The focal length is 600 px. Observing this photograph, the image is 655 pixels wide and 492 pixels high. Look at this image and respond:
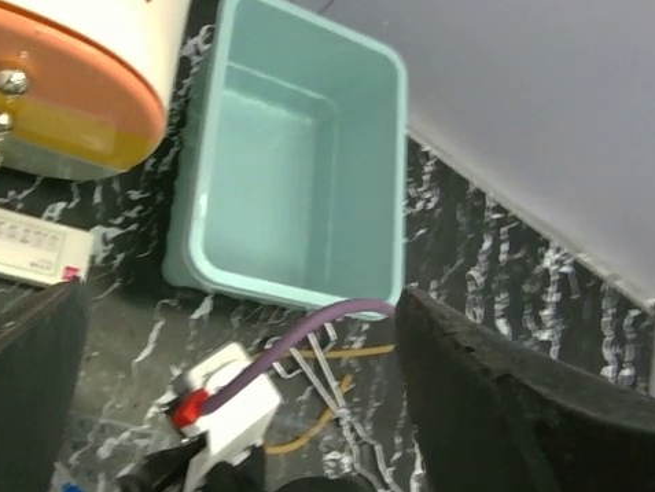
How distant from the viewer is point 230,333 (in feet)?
2.033

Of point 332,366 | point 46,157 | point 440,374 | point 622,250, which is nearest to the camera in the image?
point 440,374

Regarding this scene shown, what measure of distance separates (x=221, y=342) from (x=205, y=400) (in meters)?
0.317

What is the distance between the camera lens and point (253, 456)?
0.363m

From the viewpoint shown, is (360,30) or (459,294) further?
(459,294)

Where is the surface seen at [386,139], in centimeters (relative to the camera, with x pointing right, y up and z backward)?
(5.9, 11.0, -62.5)

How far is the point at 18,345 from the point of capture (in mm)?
101

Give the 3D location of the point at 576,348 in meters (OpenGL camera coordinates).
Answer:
(0.359, -0.149, -0.926)

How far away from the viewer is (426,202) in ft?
2.699

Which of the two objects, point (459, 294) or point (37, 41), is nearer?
point (37, 41)

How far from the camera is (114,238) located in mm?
571

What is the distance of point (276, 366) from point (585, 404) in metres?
0.574

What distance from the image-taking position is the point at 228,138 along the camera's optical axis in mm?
664

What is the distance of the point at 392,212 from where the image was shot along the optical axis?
1.948 feet

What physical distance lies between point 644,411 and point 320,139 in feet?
2.162

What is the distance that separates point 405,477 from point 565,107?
0.481 m

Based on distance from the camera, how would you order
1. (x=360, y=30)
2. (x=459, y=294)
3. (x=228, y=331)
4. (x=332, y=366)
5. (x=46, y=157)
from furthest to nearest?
1. (x=459, y=294)
2. (x=360, y=30)
3. (x=332, y=366)
4. (x=228, y=331)
5. (x=46, y=157)

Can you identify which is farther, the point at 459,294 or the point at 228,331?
the point at 459,294

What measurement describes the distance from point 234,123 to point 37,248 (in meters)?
0.272

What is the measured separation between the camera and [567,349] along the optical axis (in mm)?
914

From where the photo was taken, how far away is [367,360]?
710mm

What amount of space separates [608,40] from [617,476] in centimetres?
70.2

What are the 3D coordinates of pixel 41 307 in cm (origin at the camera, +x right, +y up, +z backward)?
(-6.0, -1.3, -11.8)
